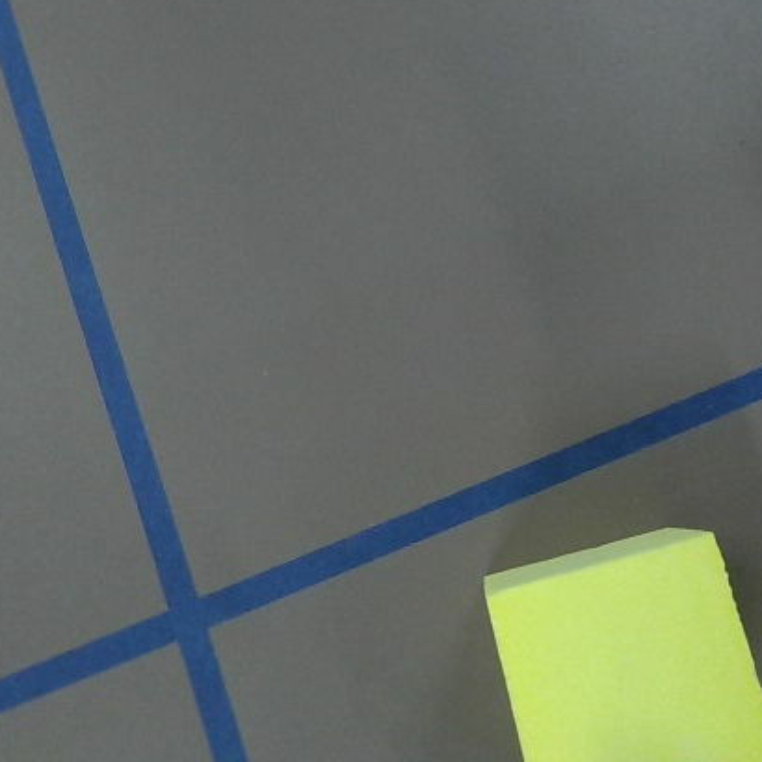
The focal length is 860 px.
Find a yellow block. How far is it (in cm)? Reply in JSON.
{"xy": [625, 658], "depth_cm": 21.7}
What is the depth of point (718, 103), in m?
0.316
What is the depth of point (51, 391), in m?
0.296
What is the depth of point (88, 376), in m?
0.297
